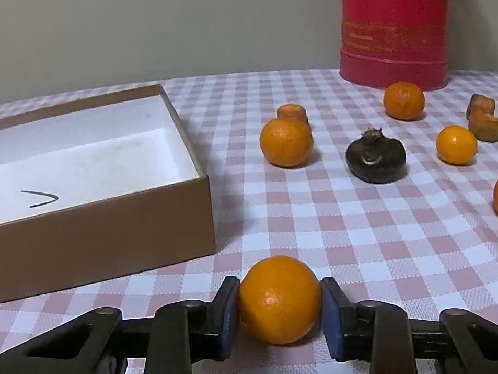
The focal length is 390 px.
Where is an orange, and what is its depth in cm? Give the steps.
Pixel: (279, 298)
Opposite edges: (280, 255), (280, 345)
Size in pixels = 345 - 255 = 90 px
Real size ~ 3.4 cm
Depth = focal length * real size / size in pixels = 390 * 3.4 / 90 = 14.7 cm
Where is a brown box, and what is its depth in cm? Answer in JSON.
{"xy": [35, 218], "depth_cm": 15.8}
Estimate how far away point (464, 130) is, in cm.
28.1
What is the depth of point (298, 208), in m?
0.244
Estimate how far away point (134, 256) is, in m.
0.188
